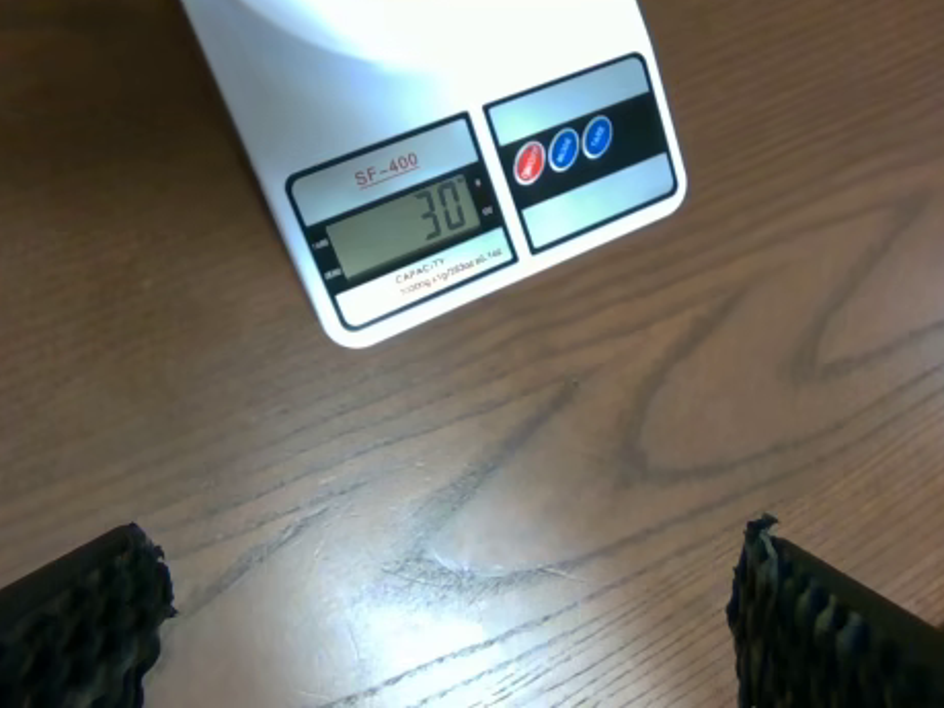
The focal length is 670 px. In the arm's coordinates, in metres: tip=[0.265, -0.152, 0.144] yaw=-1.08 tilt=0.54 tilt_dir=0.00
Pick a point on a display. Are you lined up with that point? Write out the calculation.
Display: at (429, 216)
Going straight down, the gripper lands at: (336, 436)
Error right in the image ≈ 0.028 m
Error up in the image ≈ 0.078 m
Image right, in the arm's axes = (cos(yaw), sin(yaw)) = (cos(-1.08), sin(-1.08)) = (0.471, -0.882)
Image up, in the arm's axes = (-sin(yaw), cos(yaw)) = (0.882, 0.471)
Move = error right * image right + error up * image up = 0.028 * (0.471, -0.882) + 0.078 * (0.882, 0.471) = (0.082, 0.012) m
New position = tip + move = (0.265, -0.152) + (0.082, 0.012) = (0.347, -0.140) m
Distance to move = sqrt(0.082^2 + 0.012^2) = 0.083 m
Lined up (within 0.02 m)? 0.083 >= 0.02, so no
